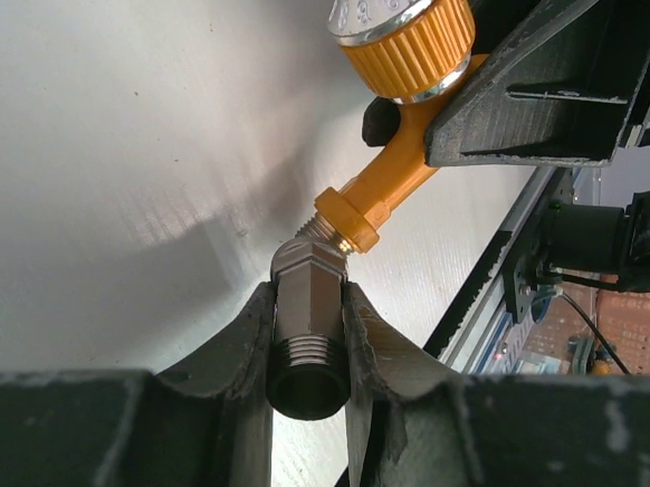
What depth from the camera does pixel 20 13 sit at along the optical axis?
0.09 metres

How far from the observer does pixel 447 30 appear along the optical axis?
0.12 metres

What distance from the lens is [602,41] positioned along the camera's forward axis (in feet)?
0.51

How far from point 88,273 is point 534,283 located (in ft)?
1.22

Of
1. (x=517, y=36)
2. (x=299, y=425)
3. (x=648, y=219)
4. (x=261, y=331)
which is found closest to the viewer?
(x=261, y=331)

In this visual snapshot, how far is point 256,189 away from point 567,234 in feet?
1.11

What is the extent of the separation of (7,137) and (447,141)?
4.67 inches

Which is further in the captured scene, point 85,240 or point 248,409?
point 85,240

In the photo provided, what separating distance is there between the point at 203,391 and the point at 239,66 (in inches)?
4.43

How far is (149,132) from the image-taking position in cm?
12.1

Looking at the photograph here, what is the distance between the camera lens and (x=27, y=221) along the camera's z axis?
0.329 feet

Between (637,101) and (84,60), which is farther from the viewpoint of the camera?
(637,101)

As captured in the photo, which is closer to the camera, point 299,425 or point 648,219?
point 299,425

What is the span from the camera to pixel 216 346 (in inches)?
3.59

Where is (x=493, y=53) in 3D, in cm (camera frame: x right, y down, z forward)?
(5.4, -6.1, 13.8)

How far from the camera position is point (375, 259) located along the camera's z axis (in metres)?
0.22

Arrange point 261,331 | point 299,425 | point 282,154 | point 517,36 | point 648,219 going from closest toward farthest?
point 261,331 < point 517,36 < point 282,154 < point 299,425 < point 648,219

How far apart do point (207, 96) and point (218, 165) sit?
0.02 meters

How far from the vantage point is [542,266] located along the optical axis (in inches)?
15.66

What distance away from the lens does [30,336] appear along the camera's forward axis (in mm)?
104

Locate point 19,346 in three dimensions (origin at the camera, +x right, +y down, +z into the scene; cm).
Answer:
(-7.3, 2.5, 10.2)

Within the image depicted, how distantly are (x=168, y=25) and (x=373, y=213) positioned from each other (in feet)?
0.28

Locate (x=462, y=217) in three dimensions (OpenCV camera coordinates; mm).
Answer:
(94, -18, 297)
